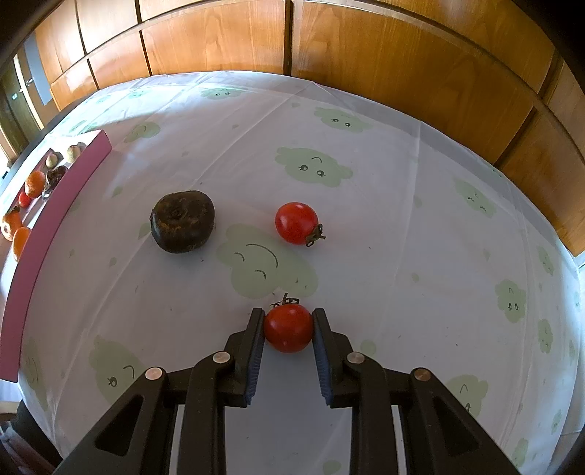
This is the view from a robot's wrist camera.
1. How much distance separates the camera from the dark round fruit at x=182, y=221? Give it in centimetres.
12.3 cm
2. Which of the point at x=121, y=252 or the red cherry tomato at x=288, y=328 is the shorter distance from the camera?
The red cherry tomato at x=288, y=328
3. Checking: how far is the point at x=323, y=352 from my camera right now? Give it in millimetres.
84 mm
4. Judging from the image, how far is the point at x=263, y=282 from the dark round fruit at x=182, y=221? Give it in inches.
2.4 in
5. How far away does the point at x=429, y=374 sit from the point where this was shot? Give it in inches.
2.5 in
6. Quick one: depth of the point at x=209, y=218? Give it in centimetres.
13.3 cm
